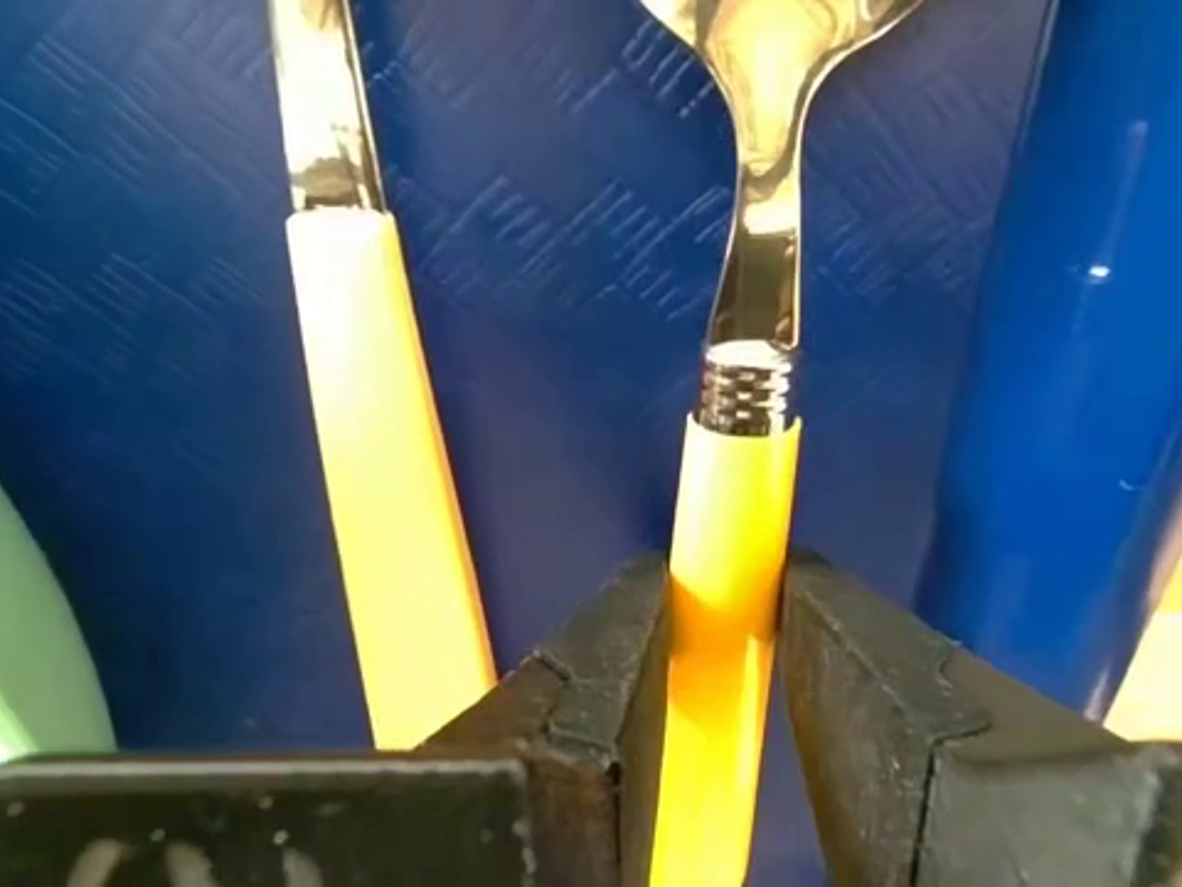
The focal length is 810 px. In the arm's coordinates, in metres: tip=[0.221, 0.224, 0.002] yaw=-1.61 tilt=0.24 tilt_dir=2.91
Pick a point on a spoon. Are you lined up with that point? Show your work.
Spoon: at (771, 45)
Going straight down, the gripper lands at: (728, 584)
Gap right in the picture ≈ 0.001 m
Gap up in the picture ≈ 0.065 m
Picture right, in the arm's axes = (cos(yaw), sin(yaw)) = (cos(-1.61), sin(-1.61)) = (-0.039, -0.999)
Picture up, in the arm's axes = (-sin(yaw), cos(yaw)) = (0.999, -0.039)
Move = gap right × picture right + gap up × picture up = 0.001 × (-0.039, -0.999) + 0.065 × (0.999, -0.039) = (0.065, -0.004) m
Target = tip + move = (0.221, 0.224) + (0.065, -0.004) = (0.286, 0.220) m
Distance to move = √(0.065² + (-0.004)²) = 0.065 m
Lined up (within 0.02 m)? 0.065 ≥ 0.02, so no
